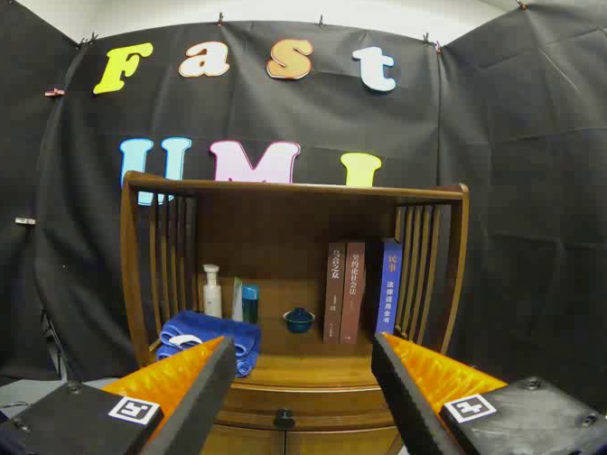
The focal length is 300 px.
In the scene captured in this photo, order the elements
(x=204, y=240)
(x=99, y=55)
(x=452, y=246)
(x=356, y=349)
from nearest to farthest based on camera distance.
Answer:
(x=452, y=246)
(x=356, y=349)
(x=204, y=240)
(x=99, y=55)

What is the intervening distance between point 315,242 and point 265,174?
0.446 metres

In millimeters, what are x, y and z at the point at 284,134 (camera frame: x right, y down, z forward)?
(-72, -412, 1087)

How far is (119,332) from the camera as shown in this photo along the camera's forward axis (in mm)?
1097

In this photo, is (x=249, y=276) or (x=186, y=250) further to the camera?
(x=249, y=276)

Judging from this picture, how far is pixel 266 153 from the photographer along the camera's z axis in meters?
1.079

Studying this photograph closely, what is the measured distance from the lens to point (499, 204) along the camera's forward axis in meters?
0.885

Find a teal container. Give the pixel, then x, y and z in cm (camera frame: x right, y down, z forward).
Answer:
[250,303], at (-12.1, 20.0, 64.9)

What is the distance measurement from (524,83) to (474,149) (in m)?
0.392

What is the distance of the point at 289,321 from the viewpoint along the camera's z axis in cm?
66.8

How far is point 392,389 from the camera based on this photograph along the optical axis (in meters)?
0.105

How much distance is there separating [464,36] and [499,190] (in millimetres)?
913

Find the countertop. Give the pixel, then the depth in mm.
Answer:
(309, 365), 523 mm

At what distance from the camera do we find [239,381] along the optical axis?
44.7 centimetres

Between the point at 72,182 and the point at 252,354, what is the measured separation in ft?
3.752

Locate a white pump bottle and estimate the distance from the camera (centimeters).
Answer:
(211,290), 64.8 centimeters

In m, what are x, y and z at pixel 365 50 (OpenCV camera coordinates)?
(0.281, -0.927, 1.101)

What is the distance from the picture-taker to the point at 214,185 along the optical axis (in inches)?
16.51

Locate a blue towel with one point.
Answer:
[205,338]

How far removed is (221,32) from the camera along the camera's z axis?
1058mm

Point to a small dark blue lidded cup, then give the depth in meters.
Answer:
(299,320), 0.661 meters

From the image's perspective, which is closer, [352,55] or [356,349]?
[356,349]

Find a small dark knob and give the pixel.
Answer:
(284, 420)
